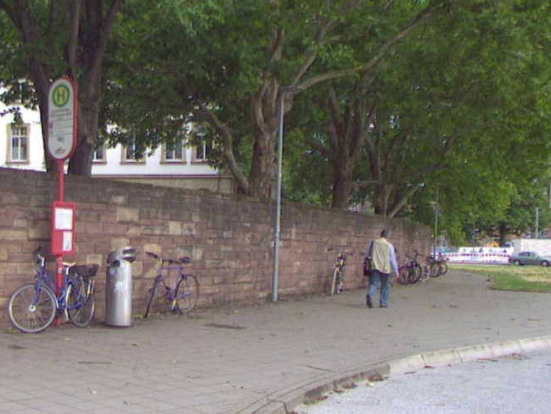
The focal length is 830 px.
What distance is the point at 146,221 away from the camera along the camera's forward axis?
14.4 meters

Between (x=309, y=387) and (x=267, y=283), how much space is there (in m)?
10.2

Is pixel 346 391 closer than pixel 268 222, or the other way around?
pixel 346 391

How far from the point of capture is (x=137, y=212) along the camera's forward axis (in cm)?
1413

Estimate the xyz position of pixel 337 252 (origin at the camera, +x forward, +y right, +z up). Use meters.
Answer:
(23.22, 1.57, -1.18)

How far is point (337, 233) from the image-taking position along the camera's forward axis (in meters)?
23.2

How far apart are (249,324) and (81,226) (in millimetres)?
3062

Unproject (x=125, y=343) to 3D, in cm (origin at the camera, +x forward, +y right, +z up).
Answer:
(1059, -192, -168)

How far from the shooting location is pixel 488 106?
107 feet

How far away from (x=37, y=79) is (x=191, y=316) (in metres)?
4.56

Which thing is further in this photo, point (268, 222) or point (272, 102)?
point (272, 102)

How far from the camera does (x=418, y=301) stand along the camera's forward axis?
20.2 meters

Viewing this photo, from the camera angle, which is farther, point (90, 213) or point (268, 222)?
point (268, 222)

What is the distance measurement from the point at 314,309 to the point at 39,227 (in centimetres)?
661

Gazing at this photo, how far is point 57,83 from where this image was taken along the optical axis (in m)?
12.0

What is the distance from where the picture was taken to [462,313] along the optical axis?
57.0 ft

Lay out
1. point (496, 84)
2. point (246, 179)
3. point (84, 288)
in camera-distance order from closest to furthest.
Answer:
point (84, 288), point (246, 179), point (496, 84)

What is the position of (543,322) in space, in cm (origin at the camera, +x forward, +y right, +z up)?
(1646, 470, -204)

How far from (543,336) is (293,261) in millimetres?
6768

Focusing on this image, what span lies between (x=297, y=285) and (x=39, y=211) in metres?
9.55

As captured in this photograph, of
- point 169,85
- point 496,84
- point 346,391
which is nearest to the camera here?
point 346,391

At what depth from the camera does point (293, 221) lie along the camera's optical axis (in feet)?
65.8

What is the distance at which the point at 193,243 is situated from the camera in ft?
51.6
